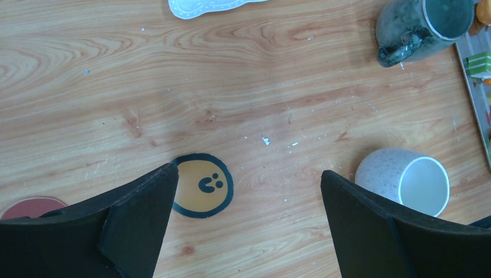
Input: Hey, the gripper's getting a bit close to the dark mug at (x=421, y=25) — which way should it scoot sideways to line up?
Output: right
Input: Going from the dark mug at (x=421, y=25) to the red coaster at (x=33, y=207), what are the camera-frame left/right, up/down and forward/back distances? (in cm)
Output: 45.1 to the left, 21.4 down, 2.3 back
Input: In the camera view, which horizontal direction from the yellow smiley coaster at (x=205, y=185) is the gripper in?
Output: right
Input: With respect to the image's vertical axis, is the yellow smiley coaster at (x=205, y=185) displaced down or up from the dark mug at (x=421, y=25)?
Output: down
